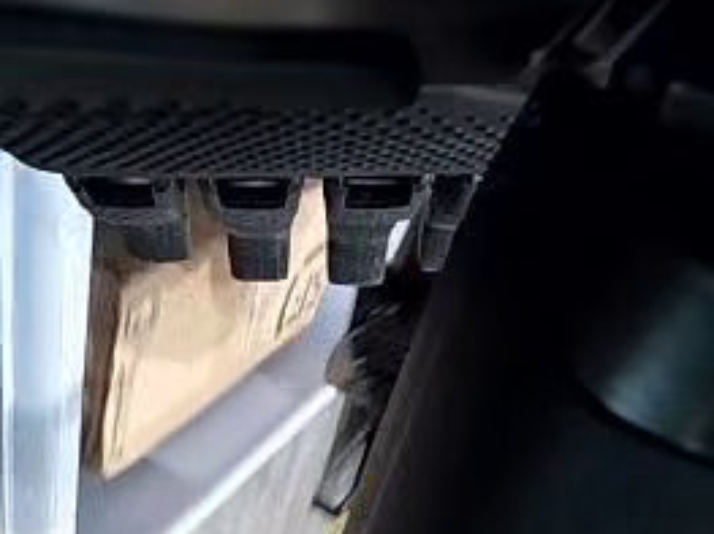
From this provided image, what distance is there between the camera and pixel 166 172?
3.58 inches

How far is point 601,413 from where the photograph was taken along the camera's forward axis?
6.2cm

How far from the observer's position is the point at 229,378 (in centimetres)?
53.9

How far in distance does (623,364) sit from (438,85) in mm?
26

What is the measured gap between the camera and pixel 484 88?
6.9 cm

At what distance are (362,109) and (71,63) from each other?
24 mm

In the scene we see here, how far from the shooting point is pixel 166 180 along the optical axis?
101 millimetres

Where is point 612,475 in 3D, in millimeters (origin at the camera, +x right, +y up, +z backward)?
(19, -16, -63)

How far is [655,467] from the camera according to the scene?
0.203ft

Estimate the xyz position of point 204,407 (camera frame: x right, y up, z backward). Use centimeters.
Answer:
(-10.0, -9.3, -52.3)

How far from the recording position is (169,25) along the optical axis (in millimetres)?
62

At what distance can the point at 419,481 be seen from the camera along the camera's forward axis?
0.236 feet

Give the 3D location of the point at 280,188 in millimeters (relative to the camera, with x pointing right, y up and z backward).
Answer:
(-13, 13, -139)

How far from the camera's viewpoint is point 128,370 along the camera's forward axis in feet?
1.41
